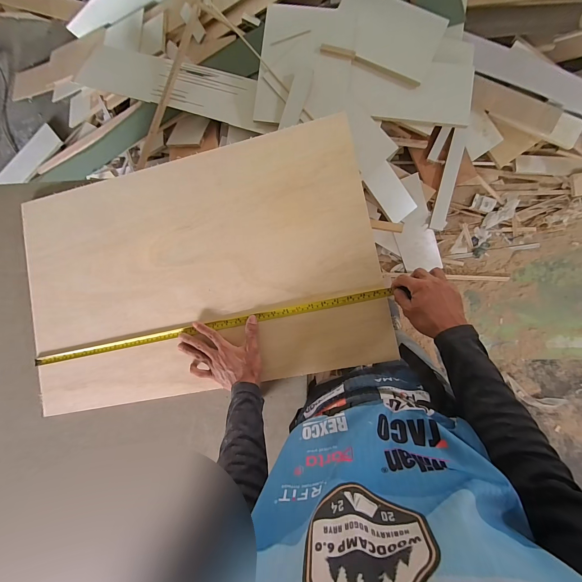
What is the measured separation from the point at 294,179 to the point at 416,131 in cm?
75.9

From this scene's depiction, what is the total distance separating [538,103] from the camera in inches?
40.78

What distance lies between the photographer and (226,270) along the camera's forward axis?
57.3cm

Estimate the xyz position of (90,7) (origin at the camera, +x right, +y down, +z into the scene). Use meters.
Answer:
(-0.895, -1.263, 1.229)

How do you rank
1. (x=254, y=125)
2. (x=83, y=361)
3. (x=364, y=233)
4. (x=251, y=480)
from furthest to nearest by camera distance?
(x=254, y=125) > (x=83, y=361) > (x=364, y=233) > (x=251, y=480)

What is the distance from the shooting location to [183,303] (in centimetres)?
57.7

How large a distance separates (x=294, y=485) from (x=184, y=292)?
409 mm

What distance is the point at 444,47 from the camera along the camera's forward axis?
0.972 metres

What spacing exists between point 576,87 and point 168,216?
1584mm

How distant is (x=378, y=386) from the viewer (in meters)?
0.458

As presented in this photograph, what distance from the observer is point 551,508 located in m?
0.267

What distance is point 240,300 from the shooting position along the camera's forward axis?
1.858 ft

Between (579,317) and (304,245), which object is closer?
(304,245)

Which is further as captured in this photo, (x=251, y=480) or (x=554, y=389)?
(x=554, y=389)

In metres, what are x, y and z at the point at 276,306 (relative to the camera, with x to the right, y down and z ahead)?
(-0.029, 0.031, 0.553)

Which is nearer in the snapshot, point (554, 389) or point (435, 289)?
point (435, 289)

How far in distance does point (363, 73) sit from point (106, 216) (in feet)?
3.139

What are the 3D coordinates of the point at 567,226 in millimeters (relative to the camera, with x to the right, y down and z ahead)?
(1187, -276, 1186)

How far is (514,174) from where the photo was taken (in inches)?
46.56

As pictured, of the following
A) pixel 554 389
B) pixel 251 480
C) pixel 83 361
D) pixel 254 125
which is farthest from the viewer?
pixel 554 389

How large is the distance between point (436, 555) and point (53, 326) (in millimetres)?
751

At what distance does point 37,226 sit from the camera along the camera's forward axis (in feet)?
2.074

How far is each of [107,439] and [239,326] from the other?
1.330ft
